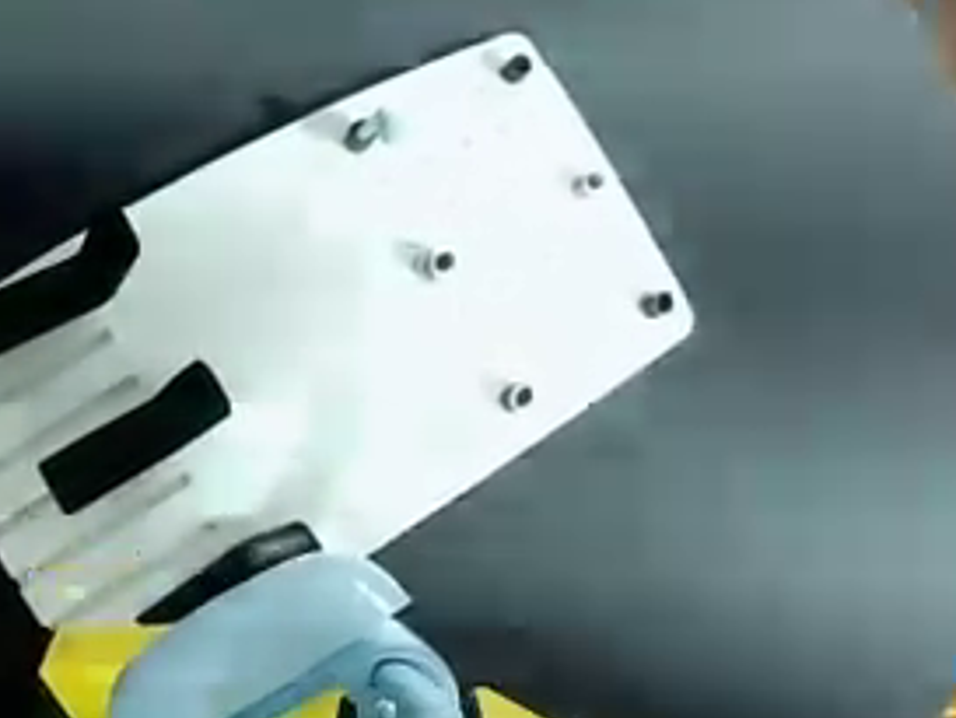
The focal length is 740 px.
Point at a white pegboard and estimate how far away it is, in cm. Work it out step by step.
Pixel: (411, 302)
Endpoints: (196, 170), (403, 532)
Size in the image = √((403 − 196)² + (532 − 170)²) = 417 px
Physical size ≈ 16.1 cm
Depth = focal length × physical size ÷ size in the image = 740 × 16.1 ÷ 417 = 28.6 cm
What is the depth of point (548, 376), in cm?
30.0
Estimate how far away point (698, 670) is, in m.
0.326
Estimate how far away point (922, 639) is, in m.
0.382
